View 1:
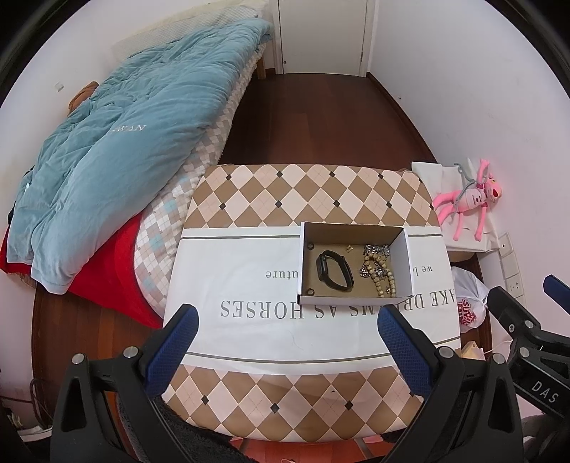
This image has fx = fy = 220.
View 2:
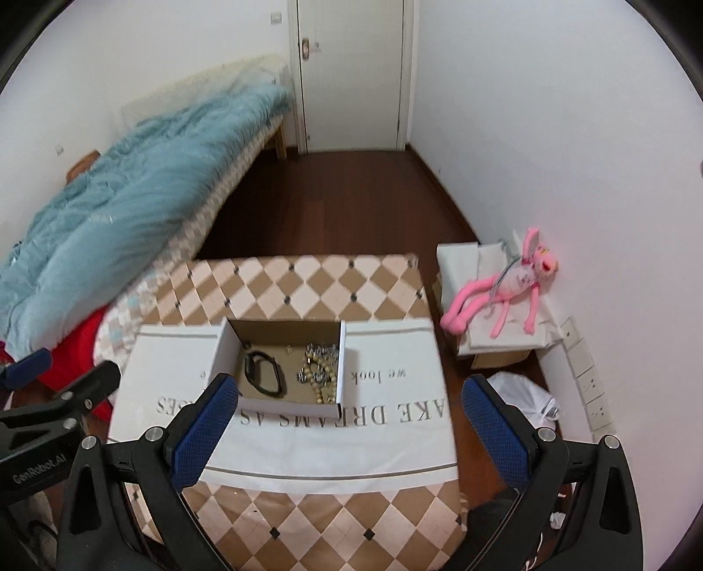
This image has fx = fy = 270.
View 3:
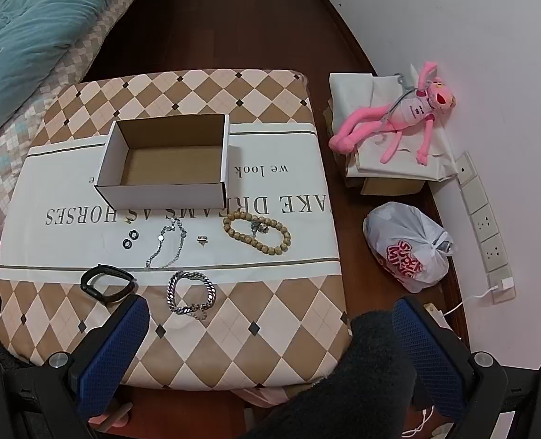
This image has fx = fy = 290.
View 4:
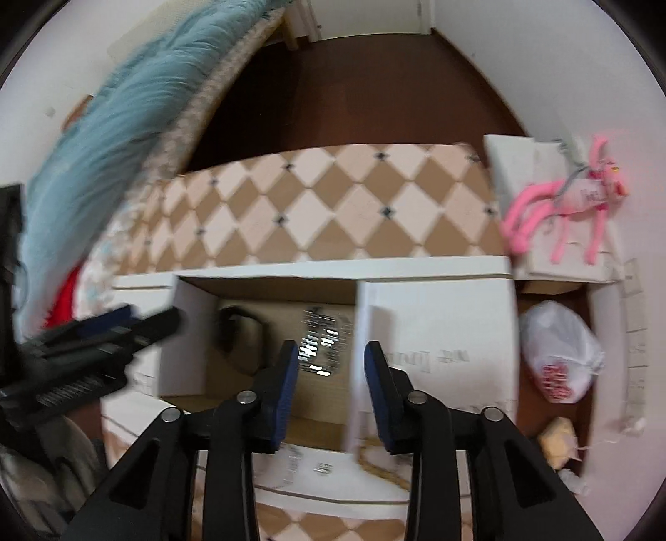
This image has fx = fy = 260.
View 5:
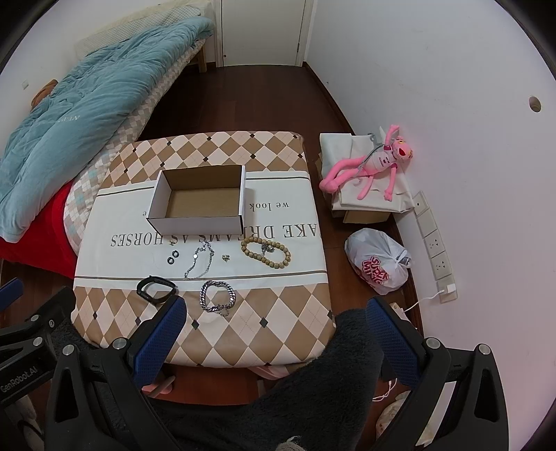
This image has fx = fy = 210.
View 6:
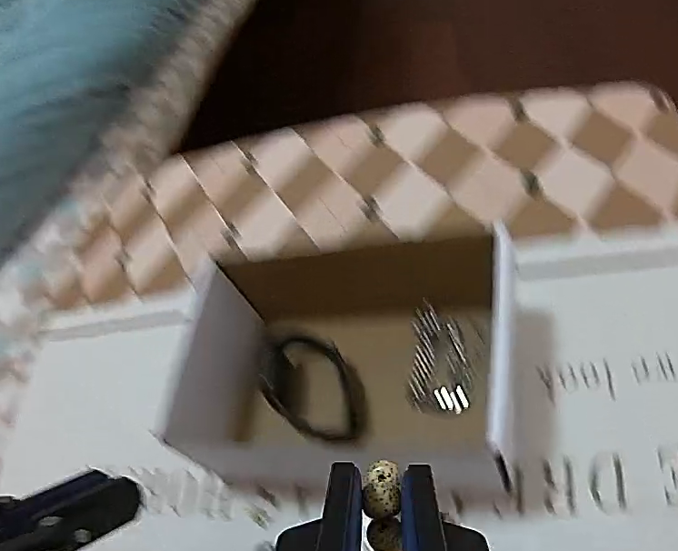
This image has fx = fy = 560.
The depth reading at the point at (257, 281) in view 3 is 377 millimetres.
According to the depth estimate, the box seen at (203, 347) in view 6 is 325 millimetres from the camera.
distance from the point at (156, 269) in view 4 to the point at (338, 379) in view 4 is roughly 297 millimetres
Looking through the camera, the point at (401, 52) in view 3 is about 926 millimetres away.
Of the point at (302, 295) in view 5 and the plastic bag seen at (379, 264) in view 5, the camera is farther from the plastic bag seen at (379, 264) in view 5.
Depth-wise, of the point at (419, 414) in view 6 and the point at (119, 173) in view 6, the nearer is the point at (419, 414) in view 6.
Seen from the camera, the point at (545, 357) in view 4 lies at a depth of 434 millimetres.
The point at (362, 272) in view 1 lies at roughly 372 millimetres from the camera.
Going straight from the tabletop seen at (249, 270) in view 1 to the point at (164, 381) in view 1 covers 323 millimetres.
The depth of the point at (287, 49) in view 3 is 1315 millimetres.
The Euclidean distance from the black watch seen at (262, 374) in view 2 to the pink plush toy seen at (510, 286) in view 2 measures 754 millimetres.
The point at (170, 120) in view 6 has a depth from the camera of 719 millimetres.
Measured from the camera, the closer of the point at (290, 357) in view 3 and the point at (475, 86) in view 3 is the point at (290, 357) in view 3.
